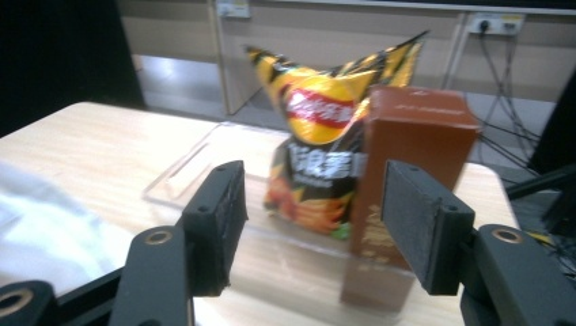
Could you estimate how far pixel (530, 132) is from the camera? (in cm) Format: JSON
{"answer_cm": 159.8}
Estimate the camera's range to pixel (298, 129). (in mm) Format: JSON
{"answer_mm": 249}
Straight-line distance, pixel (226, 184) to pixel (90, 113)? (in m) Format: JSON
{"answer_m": 0.637}
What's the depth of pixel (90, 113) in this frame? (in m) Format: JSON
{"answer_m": 0.585}
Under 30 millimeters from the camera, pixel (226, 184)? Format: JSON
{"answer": false}
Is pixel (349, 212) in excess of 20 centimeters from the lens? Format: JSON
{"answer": true}
